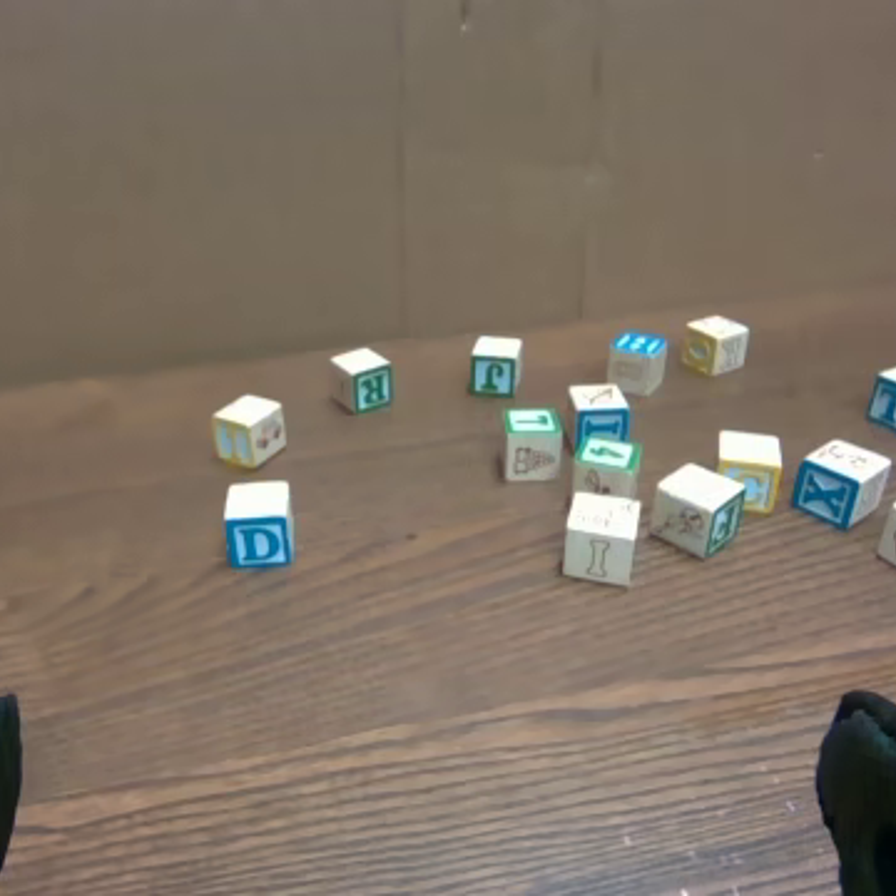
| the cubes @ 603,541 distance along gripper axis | 23.8 cm |
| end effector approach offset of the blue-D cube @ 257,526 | 26.1 cm |
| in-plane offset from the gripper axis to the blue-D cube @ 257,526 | 6.2 cm left, then 13.1 cm down |
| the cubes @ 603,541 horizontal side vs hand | right |
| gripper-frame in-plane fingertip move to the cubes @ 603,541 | 9.7 cm right, then 12.4 cm down |
